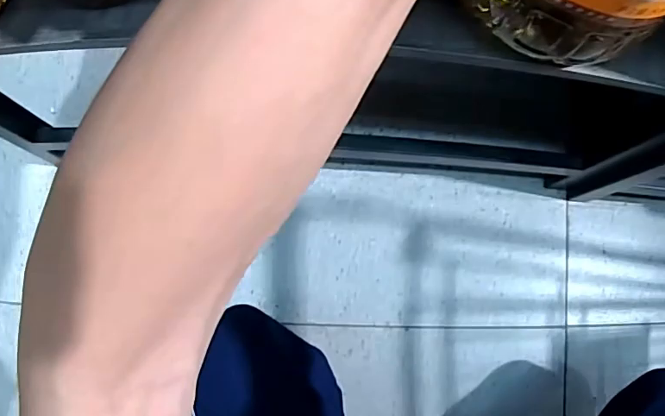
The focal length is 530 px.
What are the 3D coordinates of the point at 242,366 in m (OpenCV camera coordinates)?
(-0.089, 0.144, 0.477)

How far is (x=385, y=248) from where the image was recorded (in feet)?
2.43

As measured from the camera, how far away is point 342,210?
0.75 meters

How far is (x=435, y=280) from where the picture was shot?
2.407 ft

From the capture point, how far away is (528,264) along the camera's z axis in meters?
0.74

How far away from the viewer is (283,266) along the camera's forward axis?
2.397 ft

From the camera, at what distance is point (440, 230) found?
2.440 ft

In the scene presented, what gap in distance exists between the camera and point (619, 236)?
75.2 centimetres

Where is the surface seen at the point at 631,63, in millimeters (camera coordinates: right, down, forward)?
(218, -114, 341)

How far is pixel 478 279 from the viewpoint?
73.8 cm

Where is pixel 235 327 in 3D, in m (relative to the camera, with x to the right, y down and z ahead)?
(-0.096, 0.111, 0.494)

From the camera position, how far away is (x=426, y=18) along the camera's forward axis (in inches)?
13.42
